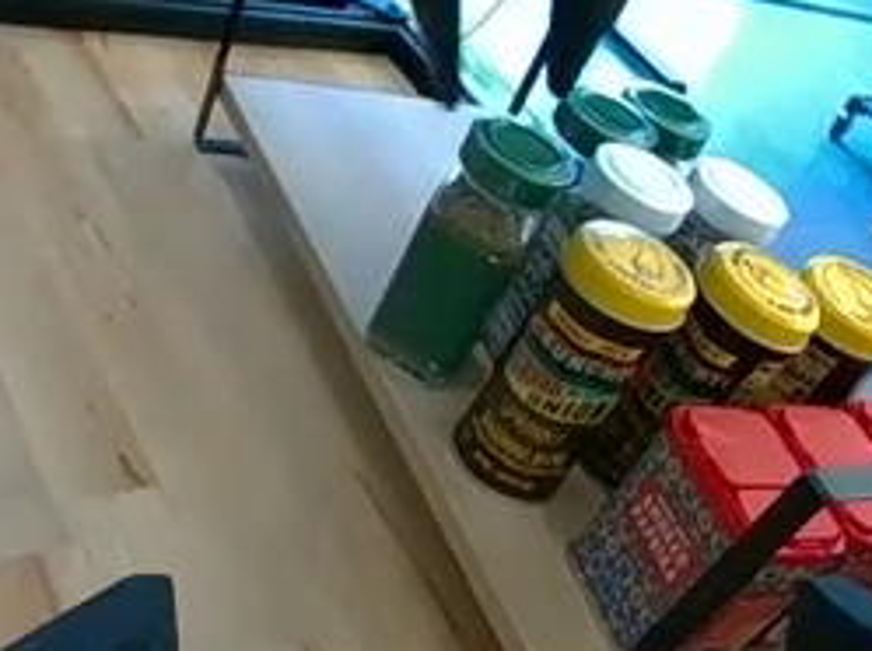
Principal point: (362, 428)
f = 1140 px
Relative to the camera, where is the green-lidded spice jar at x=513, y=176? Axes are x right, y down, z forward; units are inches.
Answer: (2.1, -4.0, 18.0)
